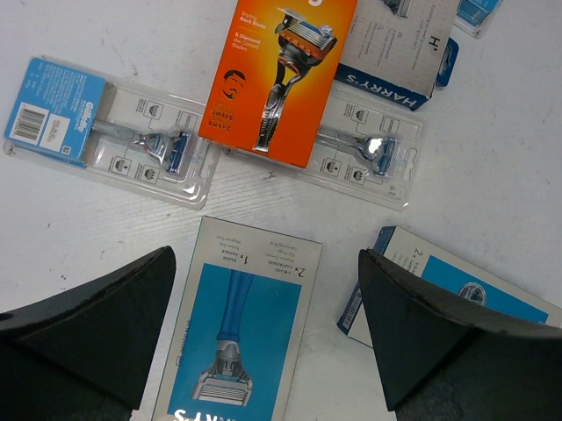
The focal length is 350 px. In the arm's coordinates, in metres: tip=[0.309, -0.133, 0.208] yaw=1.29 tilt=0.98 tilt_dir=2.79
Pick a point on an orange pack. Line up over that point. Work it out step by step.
Orange pack: at (284, 46)
Going straight down, the gripper lands at: (257, 250)
Gap right in the image ≈ 0.019 m
Gap up in the image ≈ 0.177 m
Image right, in the arm's axes = (cos(yaw), sin(yaw)) = (cos(1.29), sin(1.29)) = (0.277, 0.961)
Image up, in the arm's axes = (-sin(yaw), cos(yaw)) = (-0.961, 0.277)
Move = gap right × image right + gap up × image up = 0.019 × (0.277, 0.961) + 0.177 × (-0.961, 0.277) = (-0.165, 0.067) m
Goal = tip + move = (0.309, -0.133) + (-0.165, 0.067) = (0.144, -0.066) m
Length of the move = √((-0.165)² + 0.067²) = 0.178 m
Lined up before the move (within 0.02 m)? 0.178 ≥ 0.02, so no
